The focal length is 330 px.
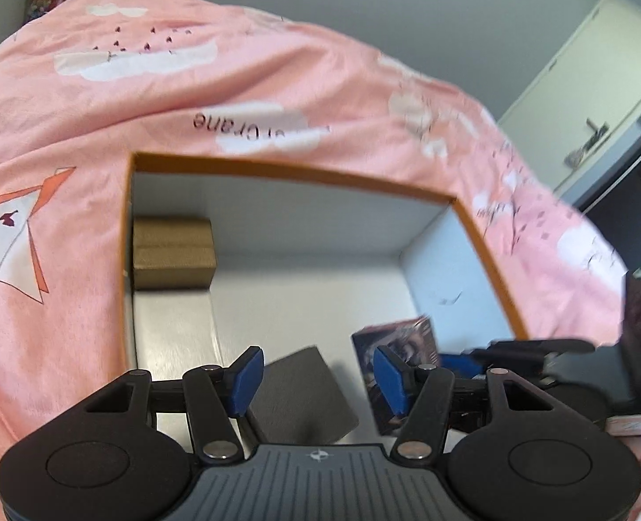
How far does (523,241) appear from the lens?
50.4cm

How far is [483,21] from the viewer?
1.519 metres

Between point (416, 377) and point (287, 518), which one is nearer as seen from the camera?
point (287, 518)

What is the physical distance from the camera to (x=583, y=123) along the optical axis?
60.78 inches

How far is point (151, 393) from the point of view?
82 mm

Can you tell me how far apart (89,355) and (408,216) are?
305 millimetres

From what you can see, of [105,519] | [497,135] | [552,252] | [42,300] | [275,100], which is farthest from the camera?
[497,135]

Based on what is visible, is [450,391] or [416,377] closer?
[450,391]

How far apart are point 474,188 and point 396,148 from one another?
305 millimetres

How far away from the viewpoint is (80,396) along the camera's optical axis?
157 millimetres

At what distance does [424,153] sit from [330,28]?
1.530 meters

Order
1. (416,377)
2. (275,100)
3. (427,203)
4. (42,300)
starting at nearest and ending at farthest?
(416,377) < (42,300) < (427,203) < (275,100)

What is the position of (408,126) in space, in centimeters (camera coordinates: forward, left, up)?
(54.3, -15.6, 24.1)

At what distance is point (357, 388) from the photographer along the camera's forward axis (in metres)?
0.276

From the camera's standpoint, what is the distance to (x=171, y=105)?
0.996 ft

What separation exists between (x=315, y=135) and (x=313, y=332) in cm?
23.4

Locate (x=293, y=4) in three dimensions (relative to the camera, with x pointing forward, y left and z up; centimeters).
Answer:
(140.3, 14.2, 140.8)

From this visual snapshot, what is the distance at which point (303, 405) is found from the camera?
0.217 metres

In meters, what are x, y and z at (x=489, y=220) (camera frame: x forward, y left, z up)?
(0.604, -0.341, 0.083)

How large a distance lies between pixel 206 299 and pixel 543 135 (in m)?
2.520

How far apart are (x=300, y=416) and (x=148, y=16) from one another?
722mm

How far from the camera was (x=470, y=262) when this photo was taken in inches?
11.99

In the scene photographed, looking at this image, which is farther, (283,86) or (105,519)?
(283,86)
